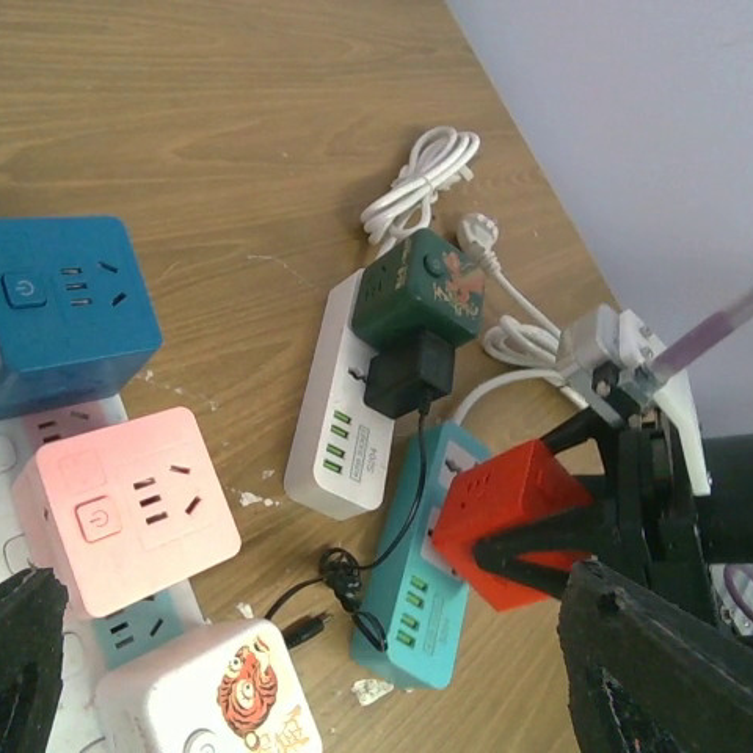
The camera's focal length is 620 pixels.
To move the view from the teal power strip over to the blue cube near <50, 311>, should the camera pan left or right?

left

Would the NumPy slice img[:, img.shape[1] // 2:] include the blue cube near <50, 311>?

no

If you ran a tape measure from the lens to each object, which of the blue cube near <50, 311> or the teal power strip would give the smaller reading?

the blue cube

To stack the pink cube near <129, 504> on top of the teal power strip, which way across the picture must the pink cube near <129, 504> be moved, left or right?

right

